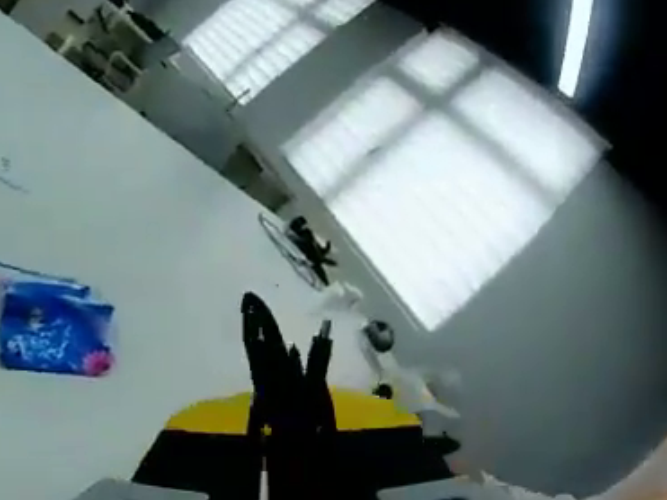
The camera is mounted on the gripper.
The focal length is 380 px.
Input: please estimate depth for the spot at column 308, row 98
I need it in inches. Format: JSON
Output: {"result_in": 117.6}
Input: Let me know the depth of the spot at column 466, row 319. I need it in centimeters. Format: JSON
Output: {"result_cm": 213.8}
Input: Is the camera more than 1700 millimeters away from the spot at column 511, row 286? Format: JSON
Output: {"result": true}
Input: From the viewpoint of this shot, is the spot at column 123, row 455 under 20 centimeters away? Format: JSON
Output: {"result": false}
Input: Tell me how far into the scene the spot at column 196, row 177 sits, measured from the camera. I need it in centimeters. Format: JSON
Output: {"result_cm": 107.4}
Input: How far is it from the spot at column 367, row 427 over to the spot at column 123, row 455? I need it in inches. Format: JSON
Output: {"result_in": 11.1}
